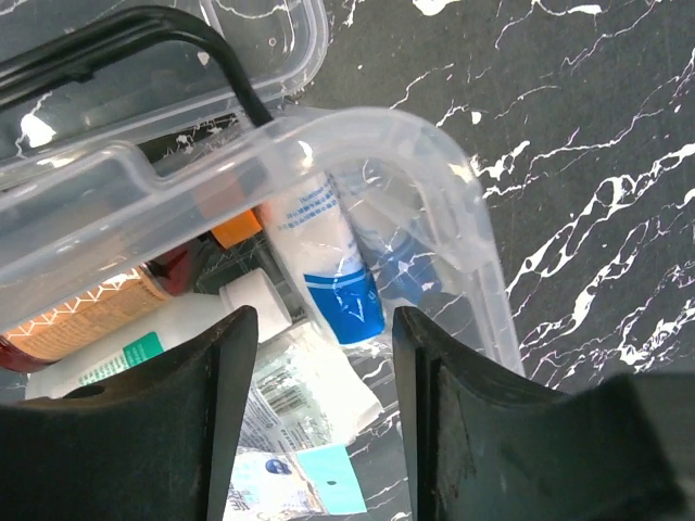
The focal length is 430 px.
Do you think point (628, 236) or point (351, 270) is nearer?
point (351, 270)

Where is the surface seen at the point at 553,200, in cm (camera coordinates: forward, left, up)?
(24.1, -11.6, 3.6)

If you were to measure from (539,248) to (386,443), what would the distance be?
0.157 m

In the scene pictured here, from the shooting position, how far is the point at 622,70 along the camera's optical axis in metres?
0.221

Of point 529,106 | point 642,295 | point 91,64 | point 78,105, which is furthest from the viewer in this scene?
point 642,295

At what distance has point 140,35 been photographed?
9.0 centimetres

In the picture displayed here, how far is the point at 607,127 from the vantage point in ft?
0.762

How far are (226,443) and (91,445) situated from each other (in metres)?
0.065

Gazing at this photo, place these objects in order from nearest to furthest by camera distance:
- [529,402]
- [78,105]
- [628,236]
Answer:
[529,402]
[78,105]
[628,236]

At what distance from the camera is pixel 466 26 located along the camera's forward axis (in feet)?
0.615

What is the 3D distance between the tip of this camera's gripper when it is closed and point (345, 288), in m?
0.028

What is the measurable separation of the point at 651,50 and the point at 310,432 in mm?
260

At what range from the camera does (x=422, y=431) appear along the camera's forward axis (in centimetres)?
10.4

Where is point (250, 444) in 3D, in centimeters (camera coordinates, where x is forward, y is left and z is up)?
(19.6, 4.5, -8.3)

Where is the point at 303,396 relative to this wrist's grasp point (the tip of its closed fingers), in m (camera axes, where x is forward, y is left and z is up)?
(0.047, 0.012, -0.044)

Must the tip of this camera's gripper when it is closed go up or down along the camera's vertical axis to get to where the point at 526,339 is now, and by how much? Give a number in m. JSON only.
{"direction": "down", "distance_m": 0.032}

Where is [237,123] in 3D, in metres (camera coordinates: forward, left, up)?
(0.175, 0.046, 0.058)

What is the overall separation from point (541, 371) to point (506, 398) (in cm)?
26.2

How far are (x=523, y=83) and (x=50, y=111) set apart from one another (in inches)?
8.03

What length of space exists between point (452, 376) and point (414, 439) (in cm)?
4.1

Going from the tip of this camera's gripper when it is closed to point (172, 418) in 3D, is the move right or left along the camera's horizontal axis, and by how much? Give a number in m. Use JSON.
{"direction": "left", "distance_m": 0.023}

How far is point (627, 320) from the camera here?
1.001 feet

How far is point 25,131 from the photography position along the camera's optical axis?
6.09 inches

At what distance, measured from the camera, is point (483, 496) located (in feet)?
0.222

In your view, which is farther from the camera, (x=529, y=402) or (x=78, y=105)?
(x=78, y=105)

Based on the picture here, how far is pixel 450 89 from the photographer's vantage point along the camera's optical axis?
197 millimetres

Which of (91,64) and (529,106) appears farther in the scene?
(529,106)
